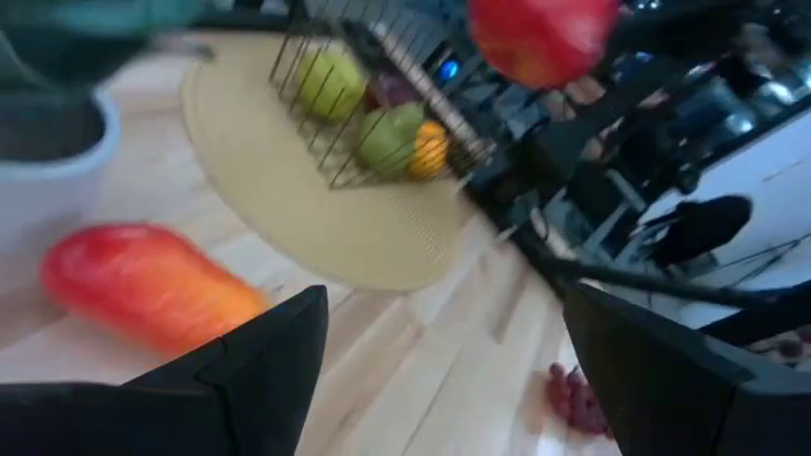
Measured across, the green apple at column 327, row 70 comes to 8.2 centimetres.
